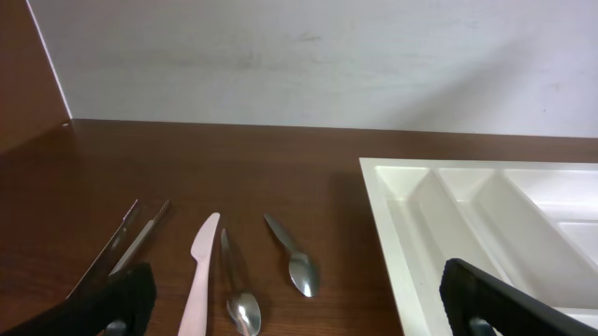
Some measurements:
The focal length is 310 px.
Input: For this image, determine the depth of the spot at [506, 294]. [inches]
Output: 2.7 inches or so.
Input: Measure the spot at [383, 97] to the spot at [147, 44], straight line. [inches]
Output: The distance is about 17.8 inches.
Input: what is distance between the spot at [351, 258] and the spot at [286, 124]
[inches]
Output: Roughly 14.2 inches in a straight line.
